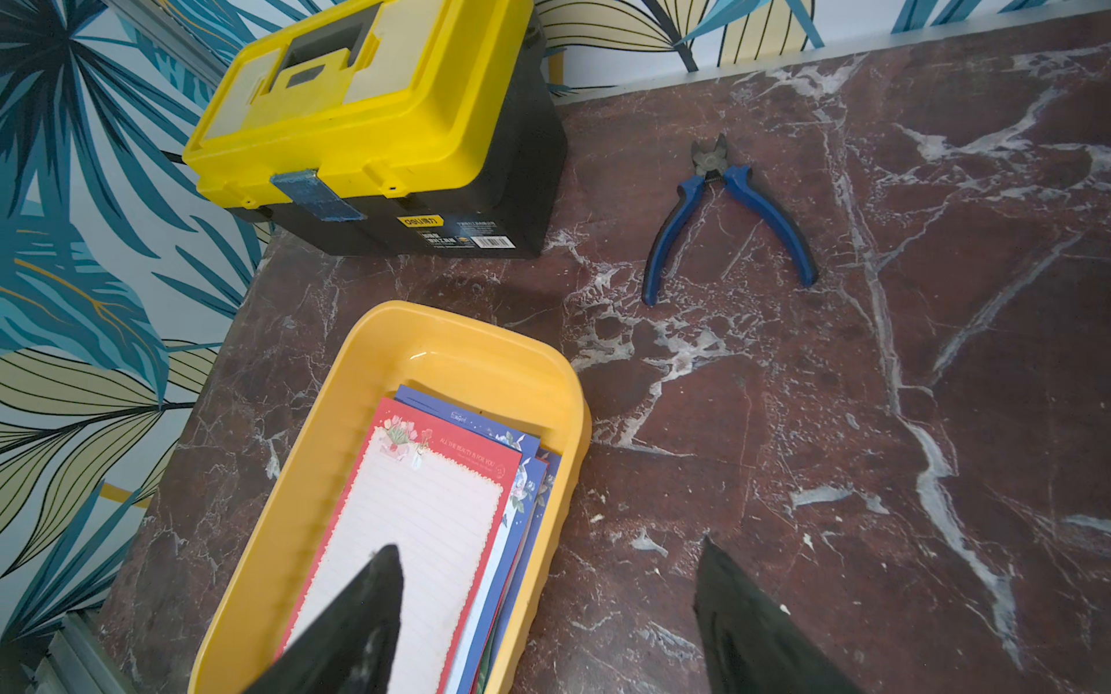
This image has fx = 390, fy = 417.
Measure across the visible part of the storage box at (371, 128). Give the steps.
True span ≈ 36.8 cm
Edges: (196, 128), (562, 128)
Apparent span = 562 − 196 = 366 px
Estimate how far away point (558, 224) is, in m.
0.399
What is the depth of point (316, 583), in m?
0.360
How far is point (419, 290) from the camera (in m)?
0.451
